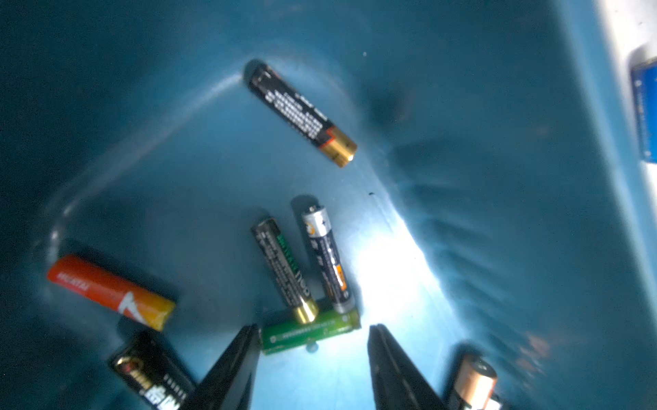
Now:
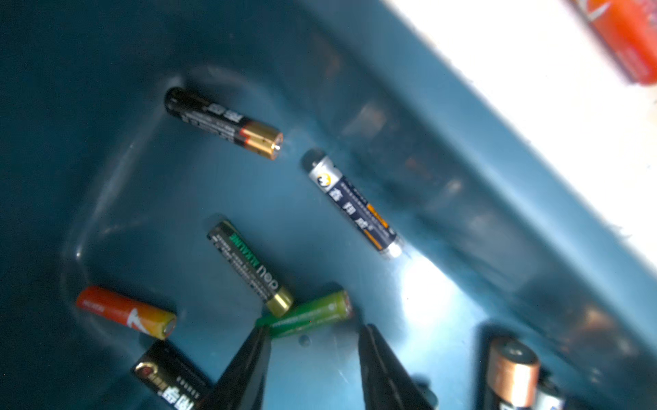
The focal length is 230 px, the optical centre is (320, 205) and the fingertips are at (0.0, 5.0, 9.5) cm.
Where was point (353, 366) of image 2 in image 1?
[355, 374]
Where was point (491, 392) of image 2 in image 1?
[457, 397]
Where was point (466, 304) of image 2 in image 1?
[452, 326]
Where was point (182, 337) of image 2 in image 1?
[176, 330]
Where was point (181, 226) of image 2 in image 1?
[216, 212]
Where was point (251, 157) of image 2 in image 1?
[321, 159]
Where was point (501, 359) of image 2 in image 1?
[472, 371]
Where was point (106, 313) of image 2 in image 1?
[89, 292]
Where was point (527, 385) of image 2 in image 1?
[487, 392]
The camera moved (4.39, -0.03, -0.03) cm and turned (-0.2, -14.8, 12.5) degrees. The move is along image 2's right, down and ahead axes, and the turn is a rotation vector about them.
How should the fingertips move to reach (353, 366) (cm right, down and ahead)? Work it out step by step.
Same point in image 1: (355, 374)
Lens distortion: small
Without the rotation = (355, 374) rotated by (0.2, 14.8, -12.5) degrees = (460, 370)
Disparity in x = 460 - 353 = 107 px
Pixels from centre = 460 - 320 = 140 px
Depth = (focal length × move right - pixels from centre × move ahead) / disparity = (230 × 4.39 - 140 × (-0.03)) / 107 = (1009.7 - (-4.2)) / 107 = 1013.9 / 107 = 9.5 cm
Right of the camera ≈ 1.4 cm
Down from the camera ≈ 6.2 cm
Offset = (right, down, depth) - fingertips = (1.4, 6.2, 9.5) - (0.0, 5.0, 9.5) = (1.4, 1.2, 0.0) cm
Is that point where the fingertips would close? maybe
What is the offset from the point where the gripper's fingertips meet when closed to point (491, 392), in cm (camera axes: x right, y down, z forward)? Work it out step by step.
Same point in image 1: (457, 397)
Lens distortion: small
Without the rotation = (457, 397) rotated by (0.2, 14.8, -12.5) degrees = (607, 395)
Disparity in x = 607 - 491 = 116 px
Pixels from centre = 607 - 320 = 287 px
Depth = (focal length × move right - pixels from centre × move ahead) / disparity = (230 × 4.39 - 287 × (-0.03)) / 116 = (1009.7 - (-8.61)) / 116 = 1018.31 / 116 = 8.8 cm
Right of the camera ≈ 6.6 cm
Down from the camera ≈ 6.7 cm
Offset = (right, down, depth) - fingertips = (6.6, 6.7, 8.8) - (0.0, 5.0, 9.5) = (6.6, 1.7, -0.7) cm
Is that point where the fingertips would close? no
